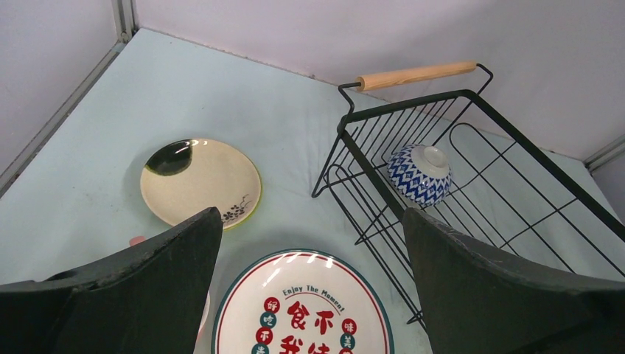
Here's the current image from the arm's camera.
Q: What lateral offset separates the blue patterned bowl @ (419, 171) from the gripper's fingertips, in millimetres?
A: 170 right
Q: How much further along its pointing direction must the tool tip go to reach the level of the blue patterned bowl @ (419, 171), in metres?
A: 0.245
